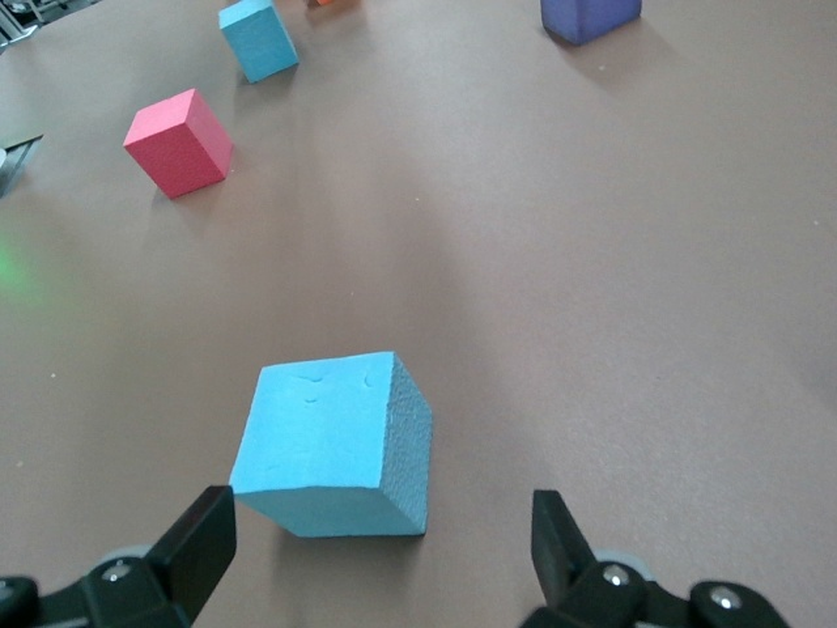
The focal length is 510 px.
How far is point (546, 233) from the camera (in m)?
0.301
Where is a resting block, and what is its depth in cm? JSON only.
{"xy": [332, 463], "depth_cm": 18.6}
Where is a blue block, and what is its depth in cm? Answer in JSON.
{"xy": [251, 25], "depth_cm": 51.1}
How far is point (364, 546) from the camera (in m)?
0.224
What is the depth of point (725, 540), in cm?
18.6
